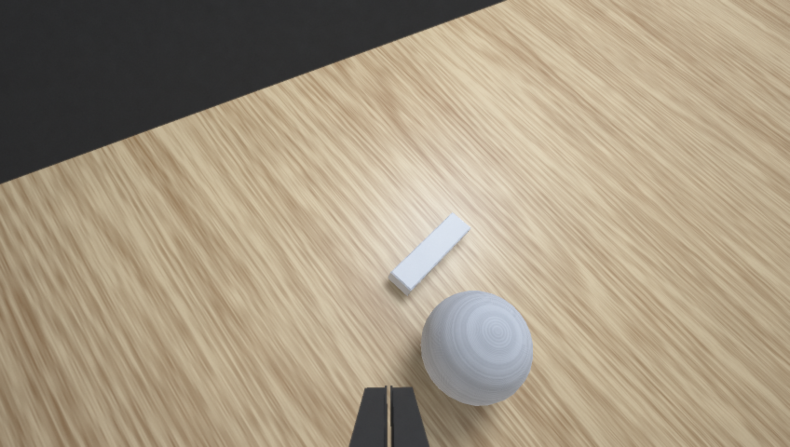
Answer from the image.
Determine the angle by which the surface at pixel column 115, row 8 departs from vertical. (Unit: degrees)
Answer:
about 0 deg
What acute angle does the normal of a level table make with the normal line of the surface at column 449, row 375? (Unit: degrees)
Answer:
about 66 deg
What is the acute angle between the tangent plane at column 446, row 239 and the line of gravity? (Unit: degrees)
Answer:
about 90 deg
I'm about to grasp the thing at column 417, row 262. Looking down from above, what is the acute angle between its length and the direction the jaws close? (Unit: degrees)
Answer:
about 47 deg
